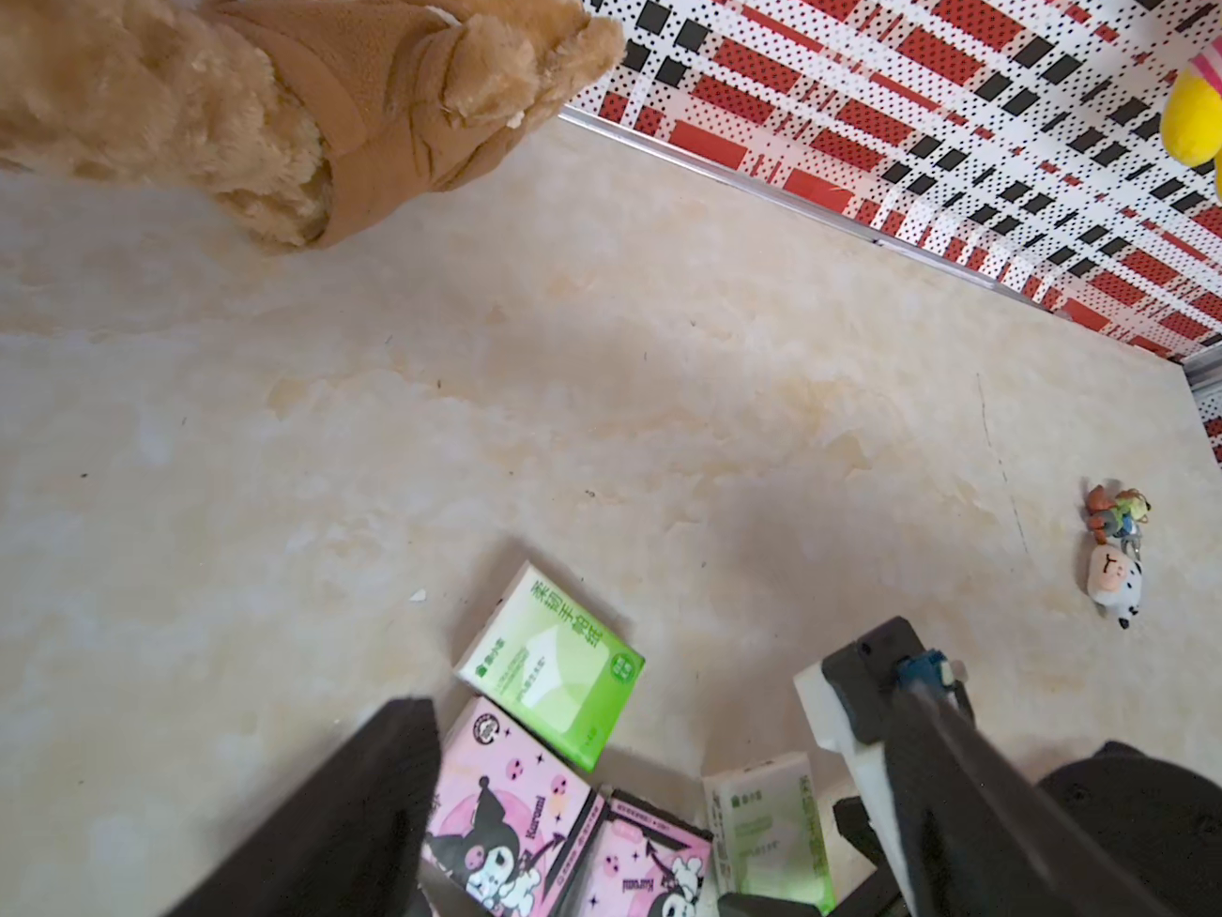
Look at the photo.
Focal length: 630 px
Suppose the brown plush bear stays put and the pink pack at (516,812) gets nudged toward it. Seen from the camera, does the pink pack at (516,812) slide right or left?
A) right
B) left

B) left

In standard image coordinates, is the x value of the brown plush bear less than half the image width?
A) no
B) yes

B) yes

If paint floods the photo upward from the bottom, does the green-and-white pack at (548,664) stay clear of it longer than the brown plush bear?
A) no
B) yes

A) no

